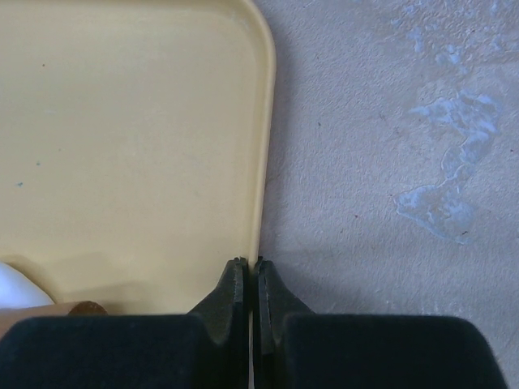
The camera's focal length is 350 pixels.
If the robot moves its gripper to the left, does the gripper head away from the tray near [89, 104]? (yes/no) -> no
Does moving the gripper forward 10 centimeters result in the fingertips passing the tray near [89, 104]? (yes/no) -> yes
